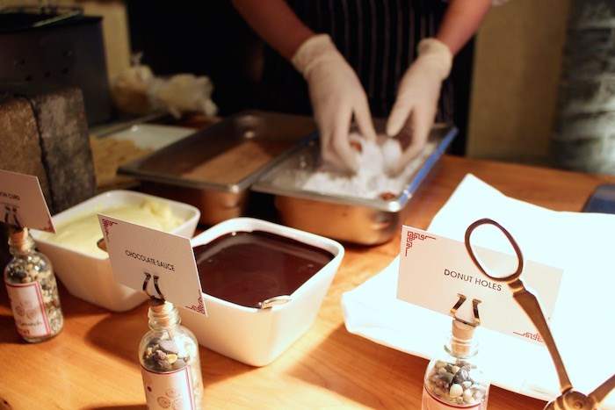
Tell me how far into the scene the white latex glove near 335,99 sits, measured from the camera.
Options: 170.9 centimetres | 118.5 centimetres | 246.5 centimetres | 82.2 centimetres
118.5 centimetres

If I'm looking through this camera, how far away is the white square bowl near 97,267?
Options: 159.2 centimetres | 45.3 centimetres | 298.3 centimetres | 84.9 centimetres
84.9 centimetres

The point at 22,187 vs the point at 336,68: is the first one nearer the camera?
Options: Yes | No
Yes

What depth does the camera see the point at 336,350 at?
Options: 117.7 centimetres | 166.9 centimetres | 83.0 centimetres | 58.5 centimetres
83.0 centimetres

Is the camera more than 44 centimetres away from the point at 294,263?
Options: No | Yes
Yes

